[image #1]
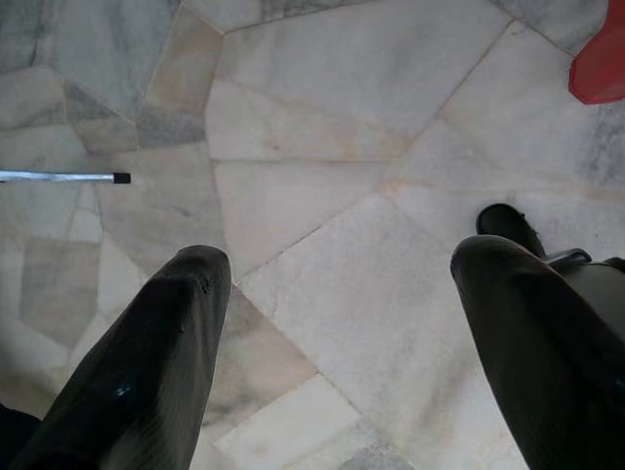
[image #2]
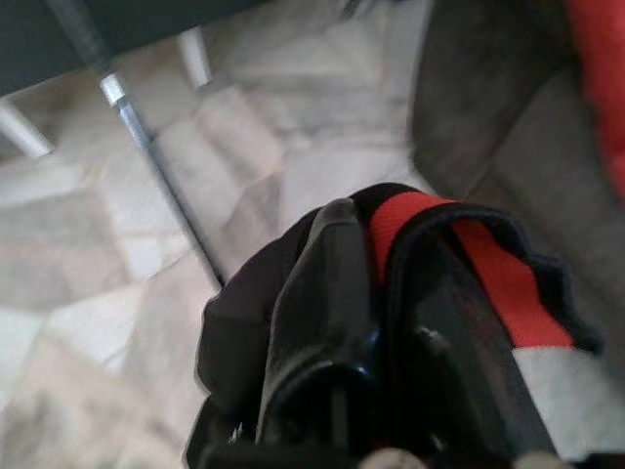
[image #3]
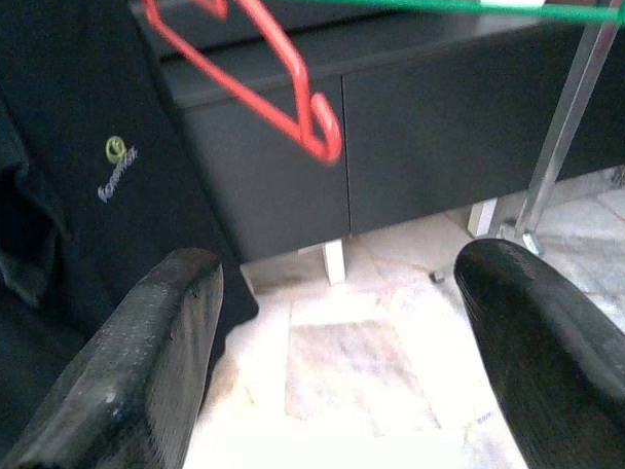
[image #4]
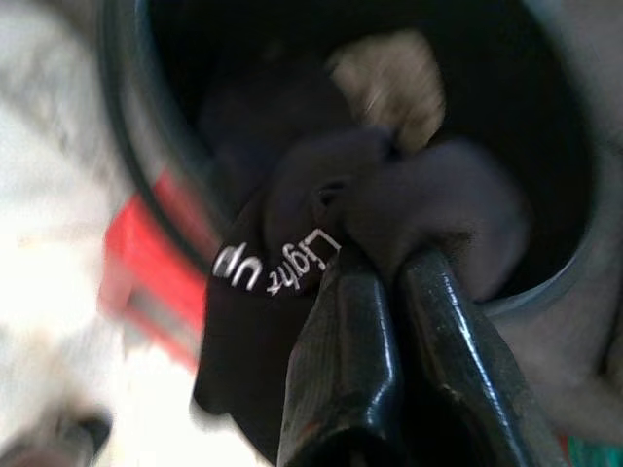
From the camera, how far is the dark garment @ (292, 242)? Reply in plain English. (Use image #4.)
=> The depth is 0.125 m.
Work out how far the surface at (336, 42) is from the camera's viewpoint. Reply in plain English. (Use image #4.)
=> That's 0.354 m.
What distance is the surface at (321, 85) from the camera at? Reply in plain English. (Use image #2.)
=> Roughly 0.941 m.
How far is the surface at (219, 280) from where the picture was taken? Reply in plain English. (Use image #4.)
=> Depth: 0.140 m.
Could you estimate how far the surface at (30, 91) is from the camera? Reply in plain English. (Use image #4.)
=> It's 0.781 m away.
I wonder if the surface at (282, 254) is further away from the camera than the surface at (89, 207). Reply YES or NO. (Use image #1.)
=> NO
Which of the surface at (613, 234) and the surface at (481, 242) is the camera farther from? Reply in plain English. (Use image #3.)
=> It would be the surface at (613, 234).
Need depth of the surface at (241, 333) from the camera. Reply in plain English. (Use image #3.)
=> I'd say 0.928 m.
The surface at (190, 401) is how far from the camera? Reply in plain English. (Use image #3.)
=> That's 0.076 m.
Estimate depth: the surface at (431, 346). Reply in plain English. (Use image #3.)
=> The surface at (431, 346) sits about 0.856 m away.
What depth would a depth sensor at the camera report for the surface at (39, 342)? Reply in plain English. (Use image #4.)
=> Estimated at 0.692 m.
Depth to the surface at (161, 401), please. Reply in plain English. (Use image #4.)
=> Estimated at 0.742 m.
